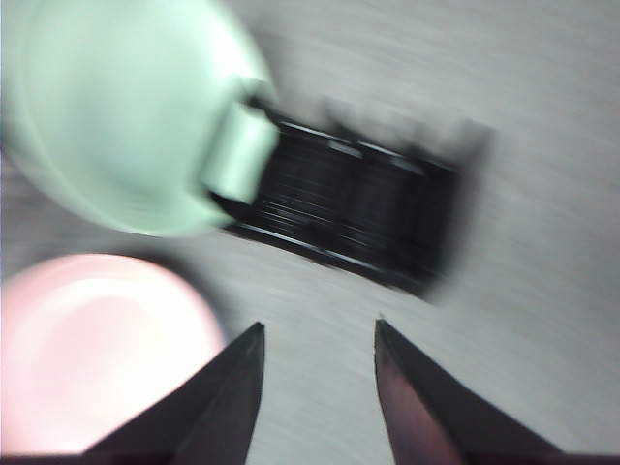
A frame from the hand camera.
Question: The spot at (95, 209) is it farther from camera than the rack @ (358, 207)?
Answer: no

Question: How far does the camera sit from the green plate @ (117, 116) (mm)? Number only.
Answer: 331

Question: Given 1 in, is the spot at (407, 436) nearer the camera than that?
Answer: no

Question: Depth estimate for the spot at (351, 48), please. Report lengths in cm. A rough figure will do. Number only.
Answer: 44

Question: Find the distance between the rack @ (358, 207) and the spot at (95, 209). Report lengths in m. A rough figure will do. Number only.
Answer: 0.20

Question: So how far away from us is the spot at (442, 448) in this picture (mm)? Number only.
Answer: 71

